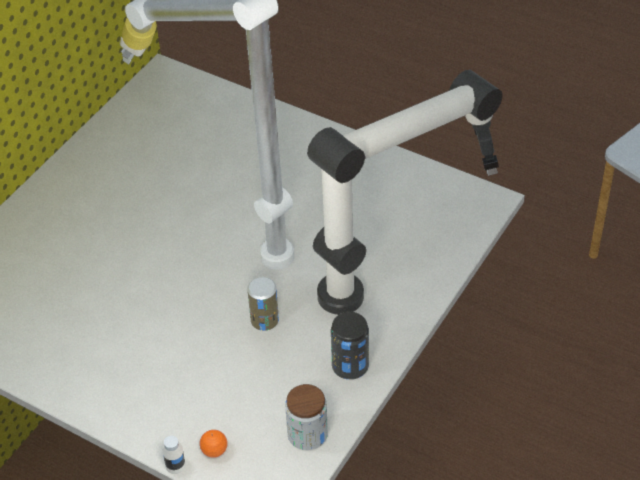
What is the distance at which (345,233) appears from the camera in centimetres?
296.2

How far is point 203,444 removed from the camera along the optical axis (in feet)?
9.34

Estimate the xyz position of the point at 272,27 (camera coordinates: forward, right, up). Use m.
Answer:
(5.216, -0.185, 0.826)

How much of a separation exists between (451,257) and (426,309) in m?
0.17

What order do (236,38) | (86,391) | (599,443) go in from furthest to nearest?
(236,38) > (599,443) > (86,391)

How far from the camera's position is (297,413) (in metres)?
2.79

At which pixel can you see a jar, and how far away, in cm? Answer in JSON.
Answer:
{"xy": [306, 417], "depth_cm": 279.4}

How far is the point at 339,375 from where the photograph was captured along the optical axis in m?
3.00

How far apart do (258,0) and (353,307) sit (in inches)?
31.47

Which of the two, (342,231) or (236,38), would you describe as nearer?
(342,231)

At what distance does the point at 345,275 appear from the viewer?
3066 mm

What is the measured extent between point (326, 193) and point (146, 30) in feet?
1.93

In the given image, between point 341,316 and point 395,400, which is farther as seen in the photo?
point 395,400

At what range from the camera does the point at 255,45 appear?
9.028 feet

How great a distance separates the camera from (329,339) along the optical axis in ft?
10.13

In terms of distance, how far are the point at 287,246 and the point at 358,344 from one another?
41.9 cm

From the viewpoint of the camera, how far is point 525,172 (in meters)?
4.64

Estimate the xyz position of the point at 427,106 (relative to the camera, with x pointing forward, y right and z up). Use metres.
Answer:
(2.951, 0.236, 0.294)
